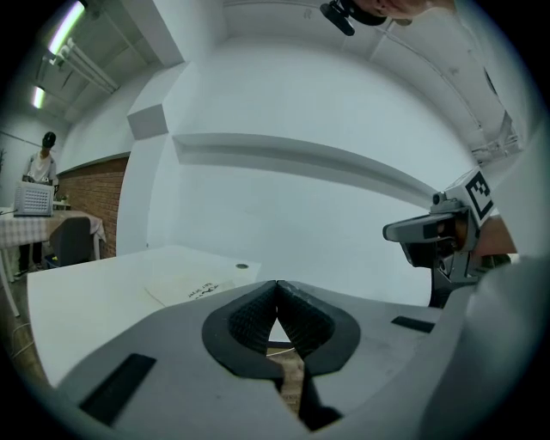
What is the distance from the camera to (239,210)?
0.83m

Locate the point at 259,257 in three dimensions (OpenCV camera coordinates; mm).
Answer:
(-107, 260, 822)

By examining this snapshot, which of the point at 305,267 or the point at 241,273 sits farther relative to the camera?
the point at 305,267

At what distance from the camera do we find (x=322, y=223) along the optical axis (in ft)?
2.76

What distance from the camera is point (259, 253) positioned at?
0.82 meters

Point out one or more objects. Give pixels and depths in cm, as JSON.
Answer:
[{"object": "bag", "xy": [192, 291], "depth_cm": 33.0}]

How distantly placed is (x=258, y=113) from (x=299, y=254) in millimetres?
950

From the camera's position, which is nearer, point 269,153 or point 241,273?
point 241,273

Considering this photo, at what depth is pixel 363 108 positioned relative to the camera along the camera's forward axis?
0.71m

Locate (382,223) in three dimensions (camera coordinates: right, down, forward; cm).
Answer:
(84.7, 5.0, 85.6)

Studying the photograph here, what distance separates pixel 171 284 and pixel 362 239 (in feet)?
3.64

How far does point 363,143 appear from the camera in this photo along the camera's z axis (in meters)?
0.69

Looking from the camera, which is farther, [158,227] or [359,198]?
[359,198]

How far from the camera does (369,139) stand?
69.8 centimetres

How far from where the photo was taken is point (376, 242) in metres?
0.85

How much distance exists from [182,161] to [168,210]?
38.5 cm

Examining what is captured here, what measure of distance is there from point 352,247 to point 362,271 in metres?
0.23

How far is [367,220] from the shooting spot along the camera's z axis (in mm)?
852
